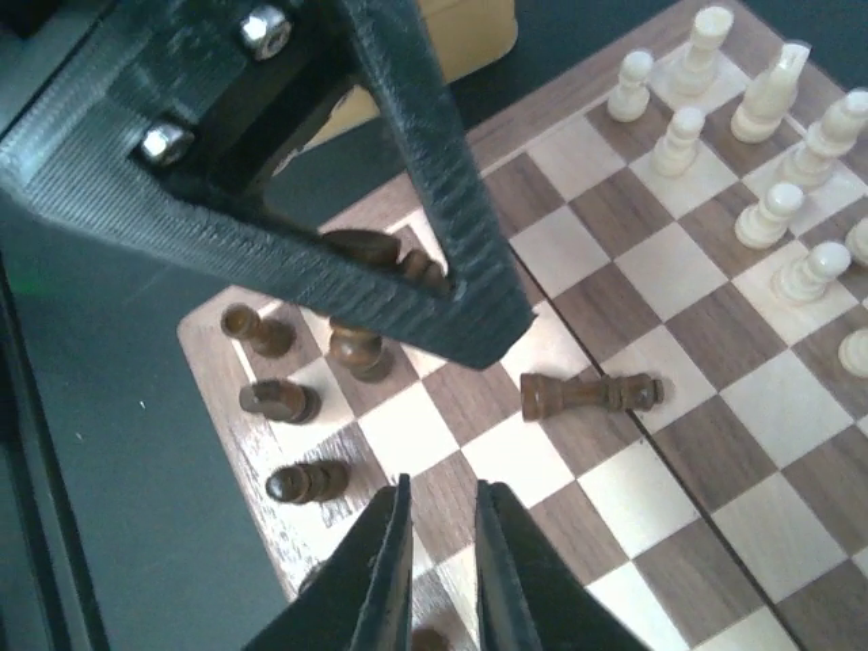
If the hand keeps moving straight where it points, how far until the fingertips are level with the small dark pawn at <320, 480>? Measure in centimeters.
around 6.9 cm
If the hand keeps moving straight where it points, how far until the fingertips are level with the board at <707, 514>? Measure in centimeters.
around 6.0 cm
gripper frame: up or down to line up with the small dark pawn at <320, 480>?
down
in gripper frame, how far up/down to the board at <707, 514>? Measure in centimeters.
down 6.1 cm
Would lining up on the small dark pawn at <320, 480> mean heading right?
no
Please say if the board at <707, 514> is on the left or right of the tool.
right
